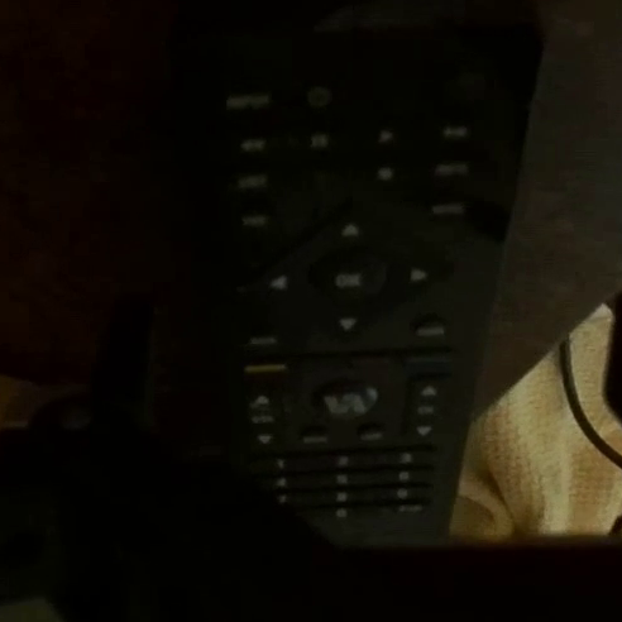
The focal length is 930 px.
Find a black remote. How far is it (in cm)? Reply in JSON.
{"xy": [354, 130], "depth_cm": 13.6}
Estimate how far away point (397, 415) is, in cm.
18.7
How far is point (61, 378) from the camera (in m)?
0.224
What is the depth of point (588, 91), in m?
0.165
